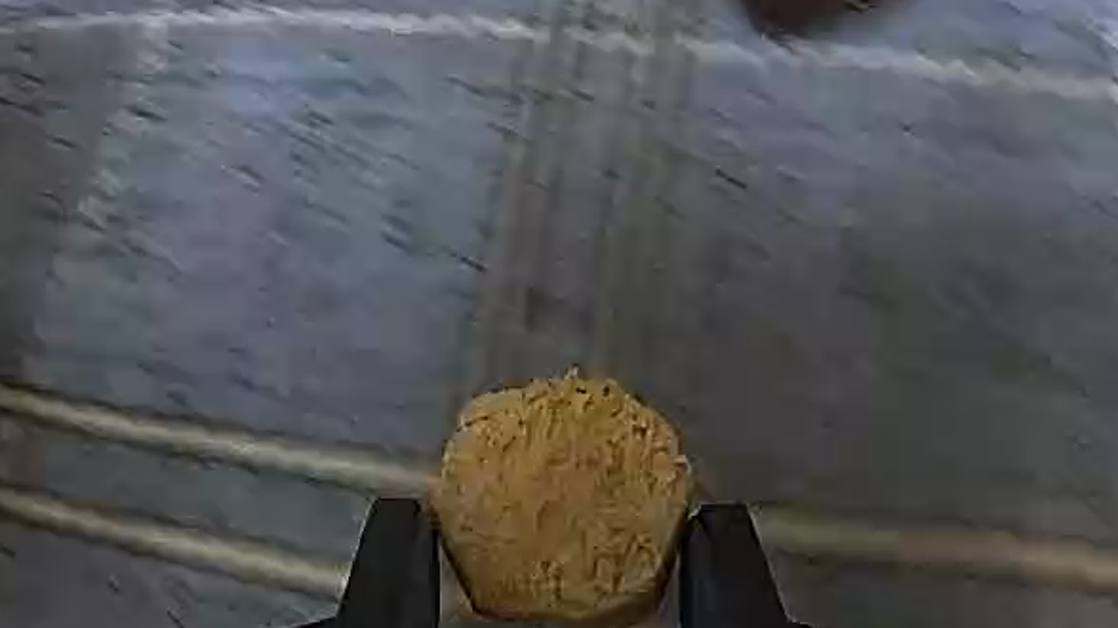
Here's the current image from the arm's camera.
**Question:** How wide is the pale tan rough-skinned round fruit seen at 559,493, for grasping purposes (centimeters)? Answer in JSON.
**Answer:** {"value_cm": 2.6}

